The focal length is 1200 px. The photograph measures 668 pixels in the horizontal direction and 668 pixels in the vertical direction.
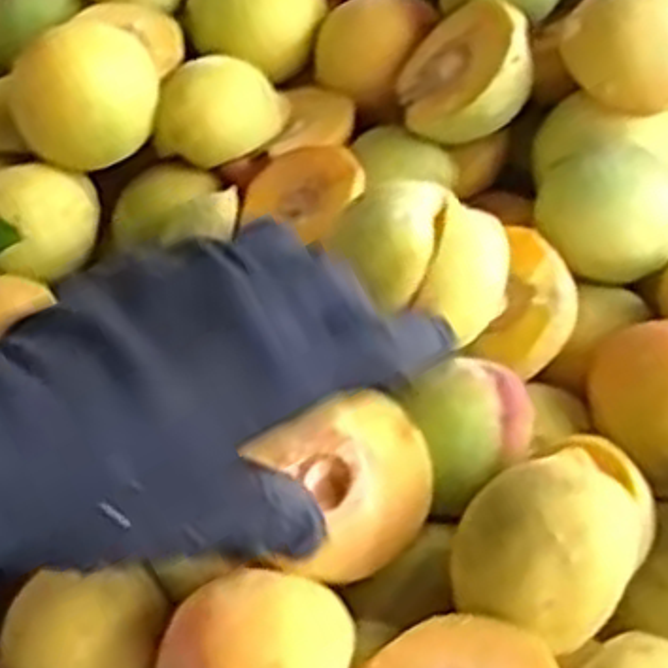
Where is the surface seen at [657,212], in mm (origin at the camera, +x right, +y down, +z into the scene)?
(123, -46, 457)

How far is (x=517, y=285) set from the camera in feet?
1.44

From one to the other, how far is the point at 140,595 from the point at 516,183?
0.26 m

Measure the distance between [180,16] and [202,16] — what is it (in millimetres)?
18

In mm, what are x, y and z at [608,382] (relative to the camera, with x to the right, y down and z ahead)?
(98, 17, 428)

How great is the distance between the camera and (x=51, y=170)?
52.0 centimetres

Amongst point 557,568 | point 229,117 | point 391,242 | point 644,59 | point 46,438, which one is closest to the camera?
point 46,438

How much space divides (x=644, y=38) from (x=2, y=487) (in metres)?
0.30

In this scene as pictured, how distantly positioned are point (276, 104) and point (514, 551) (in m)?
0.26

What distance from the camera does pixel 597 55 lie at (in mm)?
461

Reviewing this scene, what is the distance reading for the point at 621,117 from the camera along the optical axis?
18.71 inches

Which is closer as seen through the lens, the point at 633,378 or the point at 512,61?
the point at 633,378

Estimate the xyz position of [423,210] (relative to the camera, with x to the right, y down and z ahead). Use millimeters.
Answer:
(31, -42, 408)

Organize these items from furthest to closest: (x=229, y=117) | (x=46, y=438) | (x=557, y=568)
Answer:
(x=229, y=117), (x=557, y=568), (x=46, y=438)

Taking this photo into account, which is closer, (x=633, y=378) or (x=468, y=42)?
(x=633, y=378)

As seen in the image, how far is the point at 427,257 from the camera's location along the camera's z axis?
40.3 centimetres

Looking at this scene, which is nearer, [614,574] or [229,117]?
[614,574]

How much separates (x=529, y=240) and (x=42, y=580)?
8.27 inches

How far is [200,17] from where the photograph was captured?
1.804 ft

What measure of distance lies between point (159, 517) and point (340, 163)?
22.2cm

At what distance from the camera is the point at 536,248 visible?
0.44 meters

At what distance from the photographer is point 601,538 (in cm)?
34.5

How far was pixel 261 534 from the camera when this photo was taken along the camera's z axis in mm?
355
